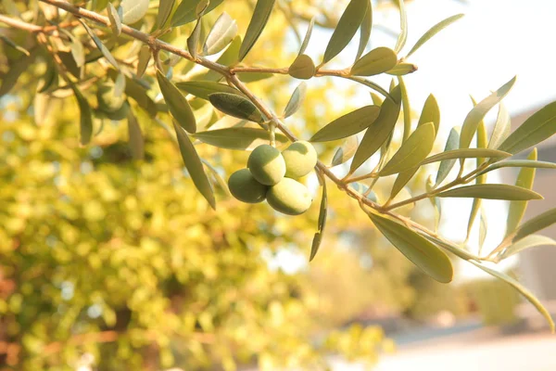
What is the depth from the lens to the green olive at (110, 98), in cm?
40.6
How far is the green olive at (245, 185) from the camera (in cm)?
28.0
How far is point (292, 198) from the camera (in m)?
0.272
